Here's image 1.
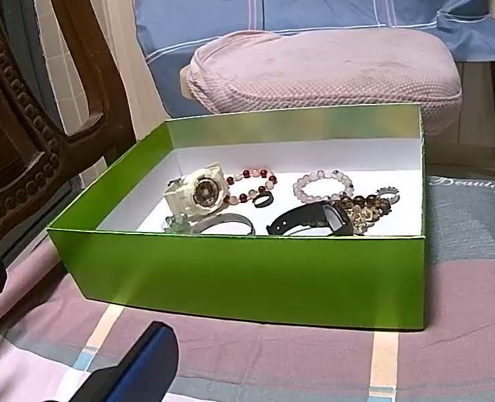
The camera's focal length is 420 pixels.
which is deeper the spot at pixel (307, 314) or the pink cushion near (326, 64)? The pink cushion near (326, 64)
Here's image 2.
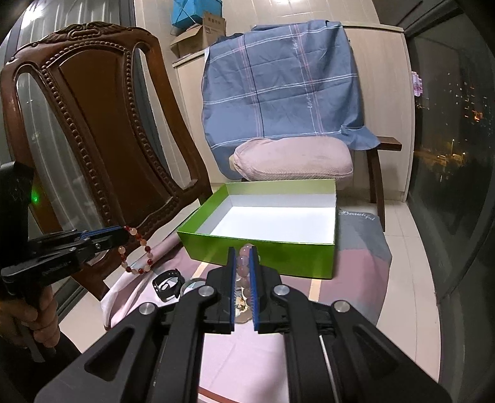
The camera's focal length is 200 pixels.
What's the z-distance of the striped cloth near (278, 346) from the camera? 192 millimeters
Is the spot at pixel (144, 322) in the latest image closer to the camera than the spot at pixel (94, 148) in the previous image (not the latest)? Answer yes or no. Yes
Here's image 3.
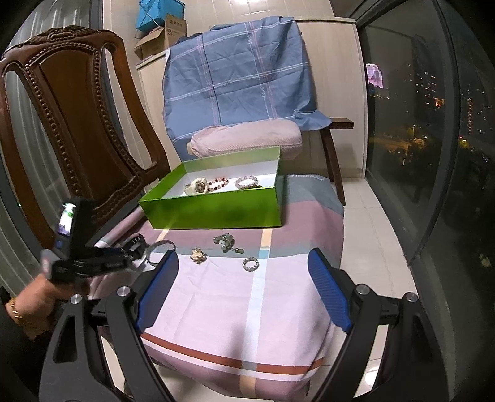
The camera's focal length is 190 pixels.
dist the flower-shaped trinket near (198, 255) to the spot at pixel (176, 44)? 1359 millimeters
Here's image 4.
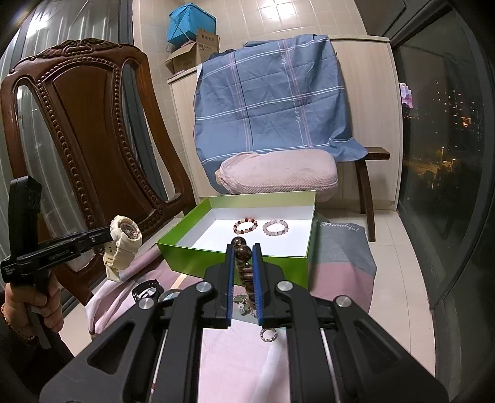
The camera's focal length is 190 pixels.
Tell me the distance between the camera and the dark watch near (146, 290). 302 millimeters
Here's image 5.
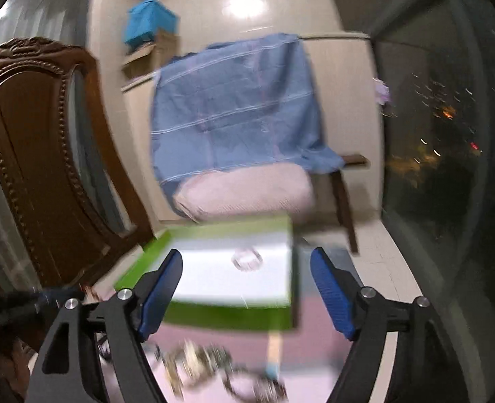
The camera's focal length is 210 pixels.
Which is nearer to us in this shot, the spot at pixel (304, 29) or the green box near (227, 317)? The green box near (227, 317)
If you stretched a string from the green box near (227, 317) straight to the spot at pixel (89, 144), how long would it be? 1361 millimeters
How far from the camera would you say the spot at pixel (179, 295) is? 338 millimeters
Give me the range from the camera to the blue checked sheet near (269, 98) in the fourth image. 982 millimeters
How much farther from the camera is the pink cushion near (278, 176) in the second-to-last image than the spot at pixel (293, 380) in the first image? 275 millimeters
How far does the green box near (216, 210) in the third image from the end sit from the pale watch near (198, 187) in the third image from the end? 161 millimeters
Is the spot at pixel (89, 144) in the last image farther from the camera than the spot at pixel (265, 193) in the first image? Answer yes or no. Yes
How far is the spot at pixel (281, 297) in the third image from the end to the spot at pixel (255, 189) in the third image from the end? 152 millimeters
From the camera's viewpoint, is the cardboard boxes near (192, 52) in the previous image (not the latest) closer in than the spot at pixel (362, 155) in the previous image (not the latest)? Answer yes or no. No
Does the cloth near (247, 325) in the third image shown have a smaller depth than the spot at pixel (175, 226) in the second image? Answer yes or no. Yes
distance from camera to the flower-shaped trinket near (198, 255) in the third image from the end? 272 millimeters
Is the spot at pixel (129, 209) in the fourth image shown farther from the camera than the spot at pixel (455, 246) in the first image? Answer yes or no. Yes
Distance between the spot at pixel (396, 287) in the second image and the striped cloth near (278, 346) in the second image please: 714 millimeters
